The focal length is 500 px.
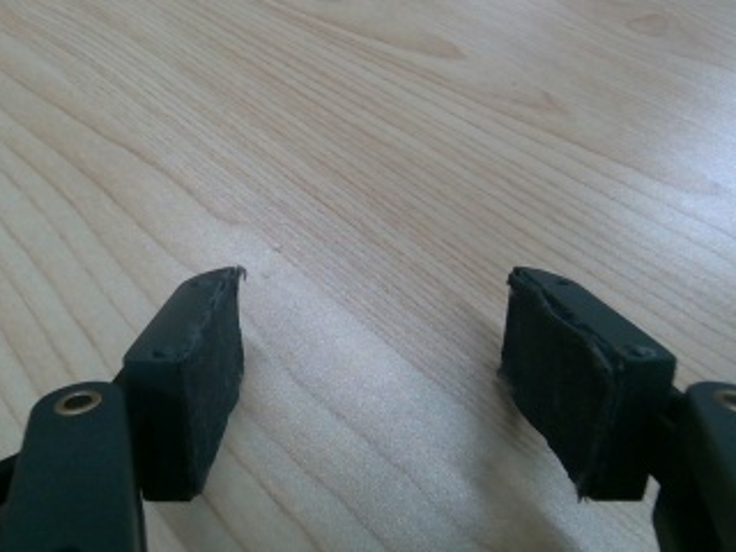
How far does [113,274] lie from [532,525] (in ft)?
0.345

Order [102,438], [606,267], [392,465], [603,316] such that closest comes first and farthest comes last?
[102,438] < [603,316] < [392,465] < [606,267]

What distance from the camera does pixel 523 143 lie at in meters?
0.145

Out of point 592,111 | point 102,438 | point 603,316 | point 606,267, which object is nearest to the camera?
point 102,438

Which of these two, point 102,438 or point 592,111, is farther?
point 592,111

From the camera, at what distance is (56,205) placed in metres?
0.125

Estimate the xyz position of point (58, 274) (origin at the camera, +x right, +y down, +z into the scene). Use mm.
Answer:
(-75, 0, 115)

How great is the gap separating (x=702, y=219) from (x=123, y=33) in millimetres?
185

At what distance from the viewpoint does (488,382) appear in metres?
0.108

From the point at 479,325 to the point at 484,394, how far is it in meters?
0.016

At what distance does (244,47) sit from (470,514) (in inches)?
5.90

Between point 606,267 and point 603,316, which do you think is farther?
point 606,267

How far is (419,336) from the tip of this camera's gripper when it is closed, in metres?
0.013

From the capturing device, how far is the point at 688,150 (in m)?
0.147

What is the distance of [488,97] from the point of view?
155 mm

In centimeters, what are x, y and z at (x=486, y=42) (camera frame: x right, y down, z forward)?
(3.9, -7.8, 16.9)

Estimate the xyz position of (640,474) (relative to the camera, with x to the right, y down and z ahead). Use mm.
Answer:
(36, 27, 70)

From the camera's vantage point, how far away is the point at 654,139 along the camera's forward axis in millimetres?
149

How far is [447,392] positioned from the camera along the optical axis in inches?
4.20

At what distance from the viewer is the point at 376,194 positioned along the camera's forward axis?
0.437 ft

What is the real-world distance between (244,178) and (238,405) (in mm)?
62

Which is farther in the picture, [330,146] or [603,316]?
[330,146]

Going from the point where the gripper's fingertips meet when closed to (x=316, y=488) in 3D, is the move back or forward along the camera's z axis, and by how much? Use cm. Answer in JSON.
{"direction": "back", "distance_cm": 1.8}

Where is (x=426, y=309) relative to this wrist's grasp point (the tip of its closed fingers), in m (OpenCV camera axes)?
(0.013, 0.001, 0.004)

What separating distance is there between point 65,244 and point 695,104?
0.603 feet

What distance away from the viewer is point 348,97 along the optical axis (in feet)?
0.498

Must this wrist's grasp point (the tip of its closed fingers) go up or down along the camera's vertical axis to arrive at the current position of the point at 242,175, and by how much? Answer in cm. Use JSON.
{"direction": "up", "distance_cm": 3.4}
